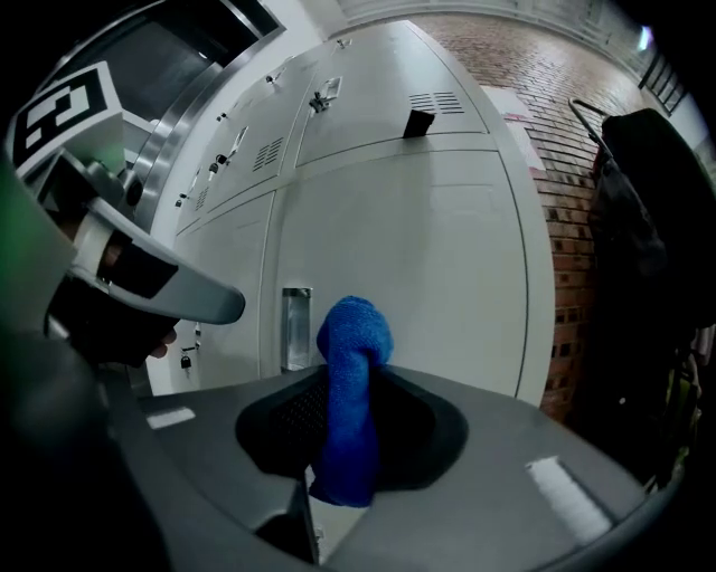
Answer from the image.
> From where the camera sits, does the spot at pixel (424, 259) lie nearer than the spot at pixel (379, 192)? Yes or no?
yes
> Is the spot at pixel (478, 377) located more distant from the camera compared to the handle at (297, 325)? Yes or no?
no
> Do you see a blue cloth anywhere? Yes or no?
yes
